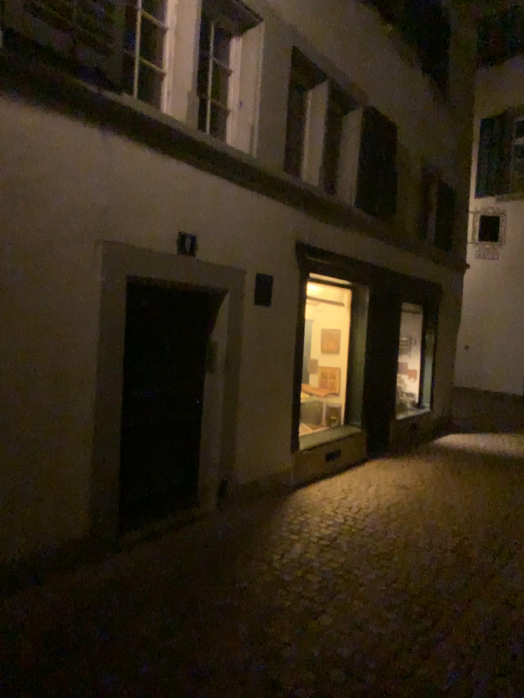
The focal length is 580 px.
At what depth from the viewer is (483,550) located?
456cm

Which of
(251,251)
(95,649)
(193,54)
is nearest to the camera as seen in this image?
(95,649)

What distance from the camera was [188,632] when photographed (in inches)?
120

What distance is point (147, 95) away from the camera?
3.95 meters

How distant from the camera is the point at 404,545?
453 cm

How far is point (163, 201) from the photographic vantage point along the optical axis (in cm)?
406

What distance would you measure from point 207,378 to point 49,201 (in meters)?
2.09

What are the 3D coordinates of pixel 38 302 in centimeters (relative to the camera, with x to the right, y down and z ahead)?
(-126, -22, 326)

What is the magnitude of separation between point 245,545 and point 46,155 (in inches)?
116

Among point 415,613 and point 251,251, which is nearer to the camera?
point 415,613

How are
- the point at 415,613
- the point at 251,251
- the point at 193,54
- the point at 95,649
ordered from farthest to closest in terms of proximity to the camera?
the point at 251,251 → the point at 193,54 → the point at 415,613 → the point at 95,649

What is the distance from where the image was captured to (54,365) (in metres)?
3.38

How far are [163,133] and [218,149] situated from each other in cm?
62

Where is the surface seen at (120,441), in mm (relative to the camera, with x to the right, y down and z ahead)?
(-1000, 713, 4098)

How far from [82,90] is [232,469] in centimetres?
315

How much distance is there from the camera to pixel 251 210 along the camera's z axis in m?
4.89

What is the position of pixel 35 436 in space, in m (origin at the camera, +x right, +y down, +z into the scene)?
(-1.29, 0.54, 3.29)

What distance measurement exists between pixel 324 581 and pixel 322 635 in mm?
672

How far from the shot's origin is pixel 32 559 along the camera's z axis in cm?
333

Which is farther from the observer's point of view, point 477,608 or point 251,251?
point 251,251

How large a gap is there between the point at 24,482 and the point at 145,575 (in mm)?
990

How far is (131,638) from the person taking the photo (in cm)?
295
